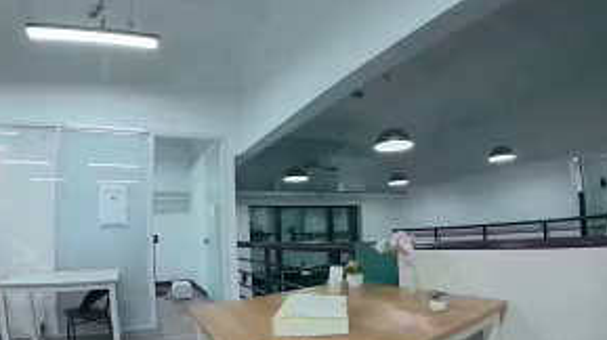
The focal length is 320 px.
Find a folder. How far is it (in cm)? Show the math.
Position in the image: (316, 315)
Opposite edges: (276, 314), (347, 314)
Apparent span = 347 − 276 = 71 px
Real span ≈ 23.3 cm
Distance from the camera = focal length × real span ÷ apparent span = 320 × 23.3 ÷ 71 = 105.0 cm
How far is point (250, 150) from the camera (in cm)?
386.1
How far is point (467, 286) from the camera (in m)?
1.264
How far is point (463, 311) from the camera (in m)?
1.058
